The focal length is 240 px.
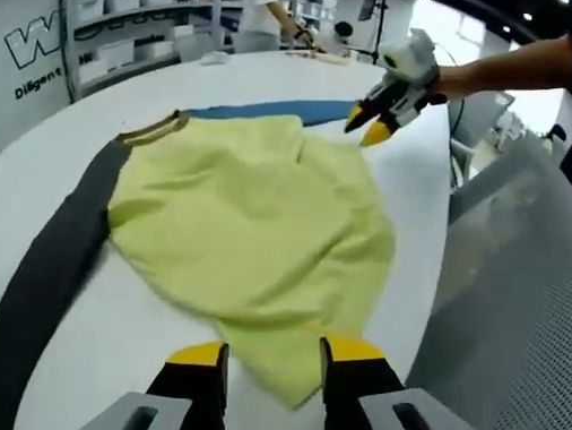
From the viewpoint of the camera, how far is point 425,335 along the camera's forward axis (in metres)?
0.16

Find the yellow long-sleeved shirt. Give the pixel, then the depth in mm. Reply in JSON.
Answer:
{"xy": [252, 225], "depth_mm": 214}

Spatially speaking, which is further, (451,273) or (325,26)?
(325,26)

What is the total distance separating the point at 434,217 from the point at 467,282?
98 millimetres

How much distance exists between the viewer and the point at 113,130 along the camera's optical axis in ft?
1.19

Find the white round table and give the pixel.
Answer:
(36, 163)

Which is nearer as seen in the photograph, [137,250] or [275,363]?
[275,363]

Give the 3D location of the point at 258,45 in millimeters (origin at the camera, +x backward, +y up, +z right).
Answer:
(-1357, 1176, -179)

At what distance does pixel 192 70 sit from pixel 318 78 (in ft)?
1.59

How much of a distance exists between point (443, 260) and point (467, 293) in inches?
2.34

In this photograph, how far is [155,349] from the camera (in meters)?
0.13

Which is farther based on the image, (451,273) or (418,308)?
(451,273)

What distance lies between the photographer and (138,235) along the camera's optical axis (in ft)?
0.62

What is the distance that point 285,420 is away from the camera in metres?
0.11

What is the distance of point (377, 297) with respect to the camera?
0.18 meters

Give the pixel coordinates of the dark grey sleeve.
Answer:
(42, 287)

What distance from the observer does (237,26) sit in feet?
3.94

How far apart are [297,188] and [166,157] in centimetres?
17.9

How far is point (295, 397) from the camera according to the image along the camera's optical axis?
11.7 centimetres

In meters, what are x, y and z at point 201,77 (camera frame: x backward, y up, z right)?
(-0.664, 0.457, -0.271)
